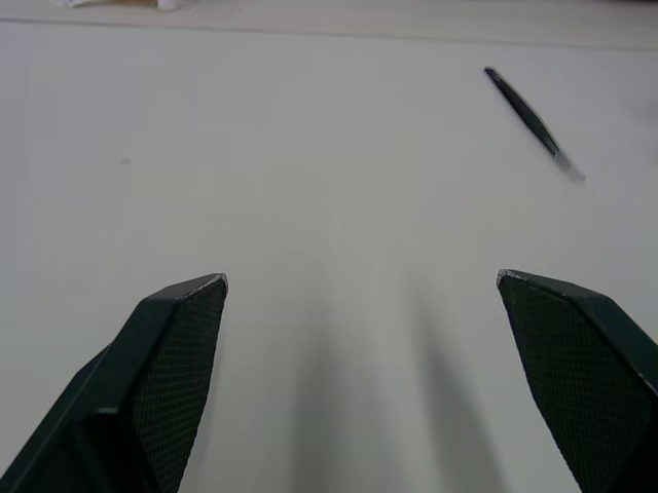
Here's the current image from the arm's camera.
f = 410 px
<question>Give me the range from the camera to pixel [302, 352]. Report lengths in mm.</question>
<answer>It's roughly 139 mm from the lens.</answer>
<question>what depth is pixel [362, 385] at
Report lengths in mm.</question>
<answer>Approximately 133 mm.</answer>
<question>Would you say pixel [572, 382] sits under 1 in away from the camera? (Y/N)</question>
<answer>N</answer>
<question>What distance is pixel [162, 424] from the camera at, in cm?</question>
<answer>Approximately 6.3 cm.</answer>
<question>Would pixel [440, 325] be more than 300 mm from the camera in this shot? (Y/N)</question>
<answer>N</answer>
